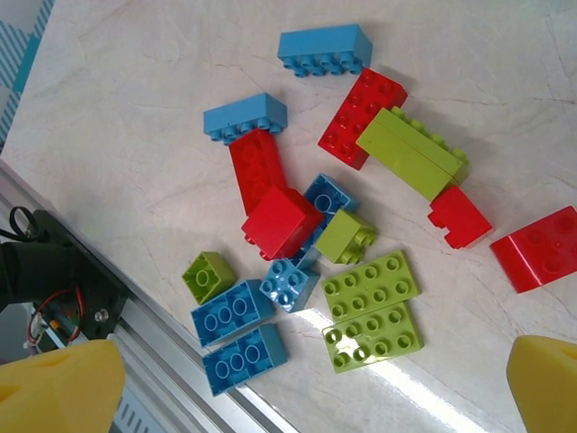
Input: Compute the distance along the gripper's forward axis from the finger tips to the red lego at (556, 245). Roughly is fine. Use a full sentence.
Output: Ignoring sideways offset, the red lego at (556, 245) is ahead of the fingertips along the tool axis by 11 centimeters.
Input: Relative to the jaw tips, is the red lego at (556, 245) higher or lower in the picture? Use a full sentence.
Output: In the picture, the red lego at (556, 245) appears higher than the jaw tips.
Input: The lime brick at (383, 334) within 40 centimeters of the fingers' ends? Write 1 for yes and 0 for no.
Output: 1
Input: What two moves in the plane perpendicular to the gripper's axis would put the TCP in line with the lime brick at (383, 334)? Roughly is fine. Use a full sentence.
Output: The in-plane displacement from the gripper axis to the lime brick at (383, 334) amounts to 5 centimeters to the right and 11 centimeters down.
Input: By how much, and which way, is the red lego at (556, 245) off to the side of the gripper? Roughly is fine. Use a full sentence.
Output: The TCP must translate sideways to align with the red lego at (556, 245), by 13 centimeters to the right.
